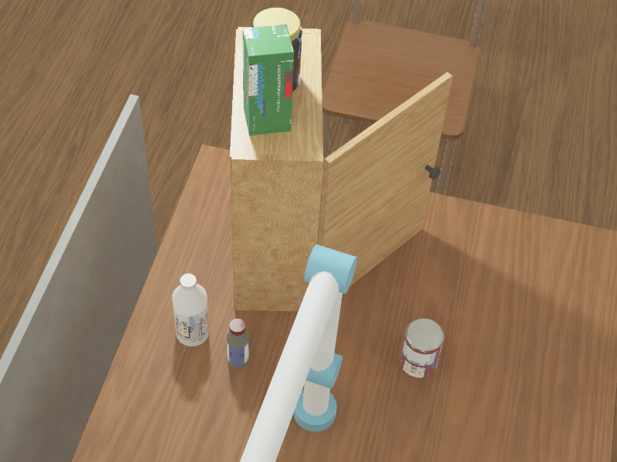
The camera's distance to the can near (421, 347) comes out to 202 cm.
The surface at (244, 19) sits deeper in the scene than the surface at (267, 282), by 197 cm.
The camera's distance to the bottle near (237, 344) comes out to 203 cm.
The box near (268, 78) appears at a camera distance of 175 cm.
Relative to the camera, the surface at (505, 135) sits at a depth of 376 cm.
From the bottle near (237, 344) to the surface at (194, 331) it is 11 cm.
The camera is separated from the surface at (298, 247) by 202 cm.
